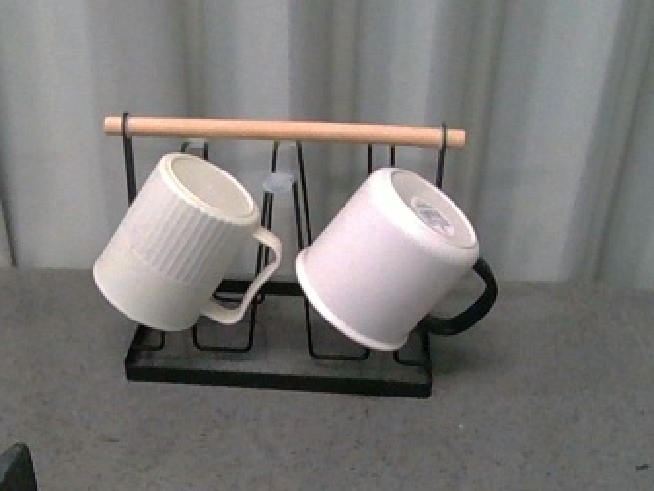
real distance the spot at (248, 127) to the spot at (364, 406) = 21.2 centimeters
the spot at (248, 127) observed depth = 54.1 centimeters
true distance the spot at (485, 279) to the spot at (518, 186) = 20.9 centimeters
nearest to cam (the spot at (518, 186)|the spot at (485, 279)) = the spot at (485, 279)
